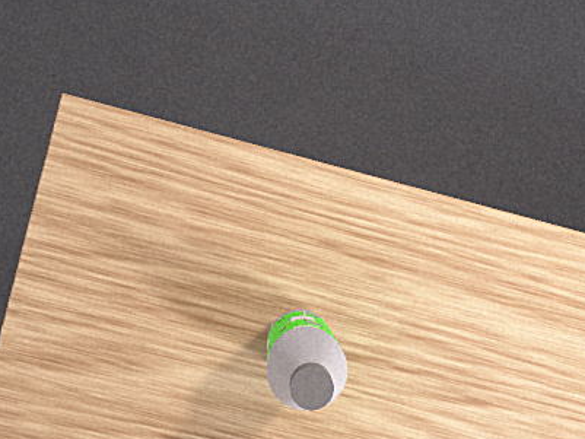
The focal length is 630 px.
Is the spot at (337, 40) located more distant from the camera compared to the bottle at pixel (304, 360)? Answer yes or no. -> yes
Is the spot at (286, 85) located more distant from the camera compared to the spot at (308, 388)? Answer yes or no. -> yes
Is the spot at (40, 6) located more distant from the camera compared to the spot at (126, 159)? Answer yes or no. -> yes
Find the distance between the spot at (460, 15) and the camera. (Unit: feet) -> 5.1
